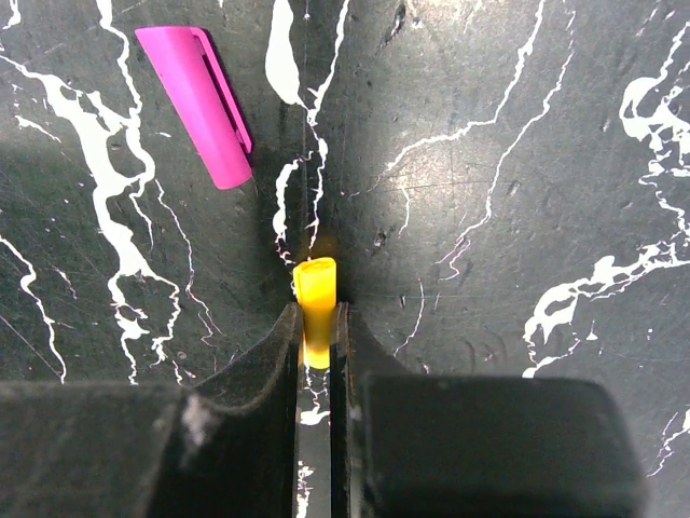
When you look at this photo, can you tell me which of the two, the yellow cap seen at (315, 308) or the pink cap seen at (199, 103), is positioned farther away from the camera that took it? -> The farther one is the yellow cap.
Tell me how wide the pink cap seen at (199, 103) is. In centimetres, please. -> roughly 1.5 cm
